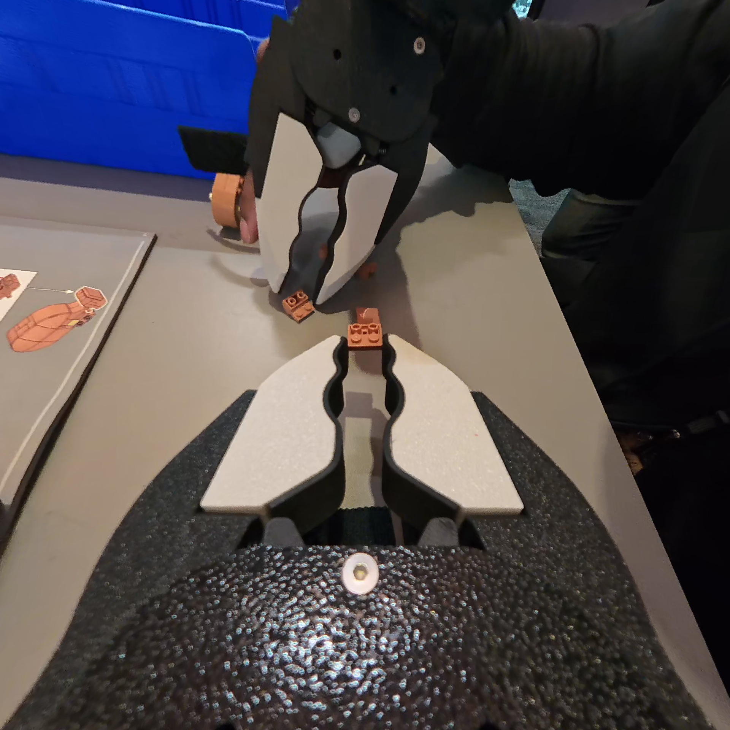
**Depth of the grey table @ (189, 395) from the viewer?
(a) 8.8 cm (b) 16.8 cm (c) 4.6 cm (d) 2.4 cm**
b

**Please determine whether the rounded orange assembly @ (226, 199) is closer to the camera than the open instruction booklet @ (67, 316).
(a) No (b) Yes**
a

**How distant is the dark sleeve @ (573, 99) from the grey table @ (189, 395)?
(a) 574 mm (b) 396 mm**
b

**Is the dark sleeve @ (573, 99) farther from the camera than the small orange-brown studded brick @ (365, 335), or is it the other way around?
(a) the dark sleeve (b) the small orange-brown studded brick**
a

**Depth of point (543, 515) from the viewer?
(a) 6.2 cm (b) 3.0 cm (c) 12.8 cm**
a

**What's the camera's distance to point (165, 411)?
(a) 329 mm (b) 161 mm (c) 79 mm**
b

